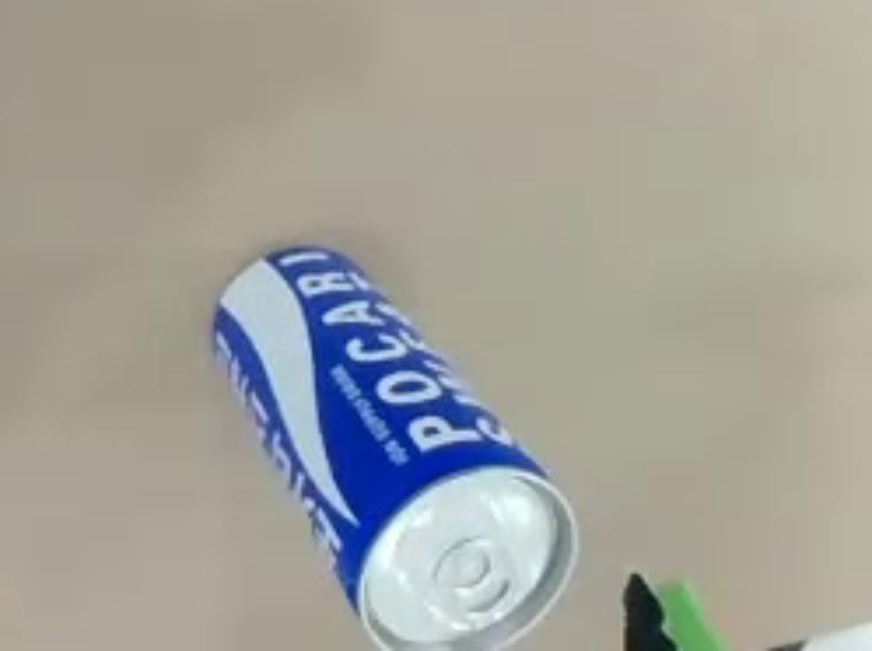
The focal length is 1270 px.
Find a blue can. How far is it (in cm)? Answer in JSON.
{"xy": [386, 456], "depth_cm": 27.4}
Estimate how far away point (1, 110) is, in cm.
32.8
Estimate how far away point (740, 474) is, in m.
0.474
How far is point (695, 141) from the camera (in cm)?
40.2
